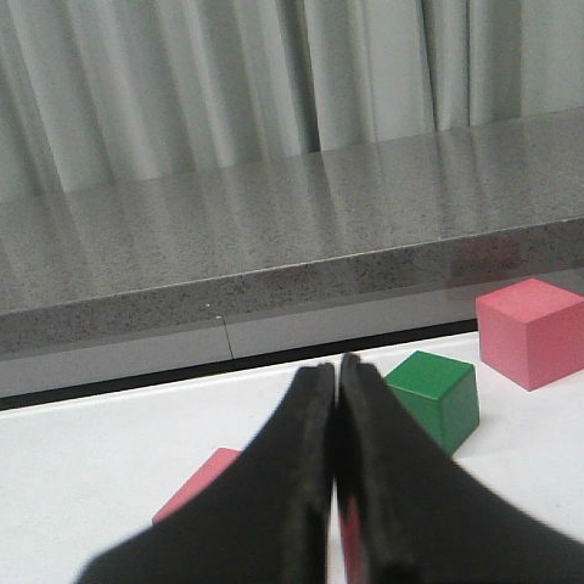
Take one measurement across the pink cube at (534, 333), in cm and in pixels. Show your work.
Physical size ≈ 8.8 cm
Opposite edges: (529, 280), (539, 385)
Apparent size = √((539 − 529)² + (385 − 280)²) = 105 px
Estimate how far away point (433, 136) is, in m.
1.066
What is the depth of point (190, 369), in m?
0.576
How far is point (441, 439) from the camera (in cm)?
39.9
